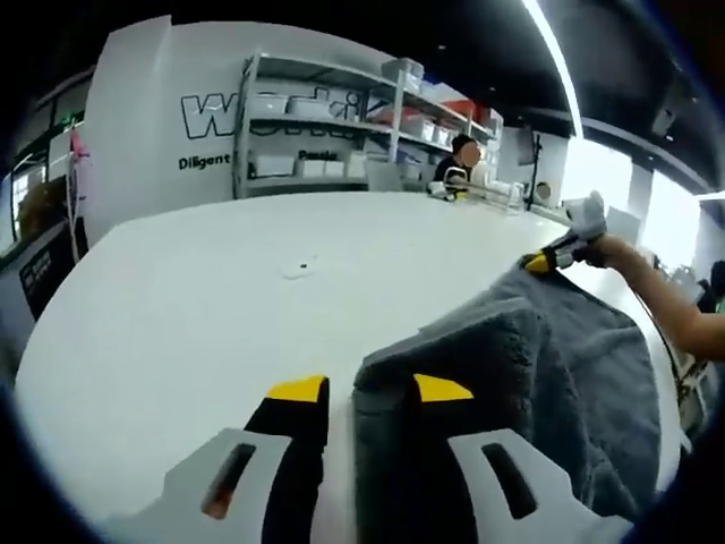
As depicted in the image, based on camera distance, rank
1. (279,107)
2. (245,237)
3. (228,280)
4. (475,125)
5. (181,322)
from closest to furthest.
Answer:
(181,322) < (228,280) < (245,237) < (279,107) < (475,125)

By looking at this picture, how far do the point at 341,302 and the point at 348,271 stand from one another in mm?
70

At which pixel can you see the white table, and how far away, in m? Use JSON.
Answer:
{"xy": [194, 295], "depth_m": 0.216}

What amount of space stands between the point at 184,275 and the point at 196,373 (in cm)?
17.7

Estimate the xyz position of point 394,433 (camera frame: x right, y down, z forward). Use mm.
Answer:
(16, 90, 113)

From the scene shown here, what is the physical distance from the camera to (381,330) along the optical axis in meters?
0.21

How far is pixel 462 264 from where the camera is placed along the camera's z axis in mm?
363

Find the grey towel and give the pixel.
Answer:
[532, 374]

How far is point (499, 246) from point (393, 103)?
315.9 cm

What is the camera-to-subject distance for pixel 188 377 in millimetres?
126

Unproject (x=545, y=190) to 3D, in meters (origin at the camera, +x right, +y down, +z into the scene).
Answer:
(3.385, -1.560, 3.432)

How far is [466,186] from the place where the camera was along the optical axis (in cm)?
120.5

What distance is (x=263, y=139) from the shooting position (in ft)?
6.60

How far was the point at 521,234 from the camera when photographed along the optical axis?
672 millimetres

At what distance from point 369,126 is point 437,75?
2449 millimetres

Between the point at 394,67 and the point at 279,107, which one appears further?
the point at 394,67

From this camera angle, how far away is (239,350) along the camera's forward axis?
0.16m

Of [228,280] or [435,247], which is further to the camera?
[435,247]

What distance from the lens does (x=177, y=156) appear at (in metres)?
1.51
